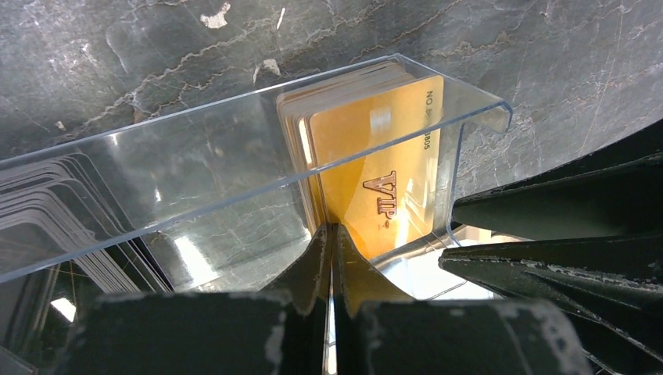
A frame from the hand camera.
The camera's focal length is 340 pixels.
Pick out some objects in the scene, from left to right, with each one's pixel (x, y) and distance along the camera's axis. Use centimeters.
1. clear plastic tray: [226, 162]; 14.7 cm
2. gold plastic card: [385, 198]; 14.7 cm

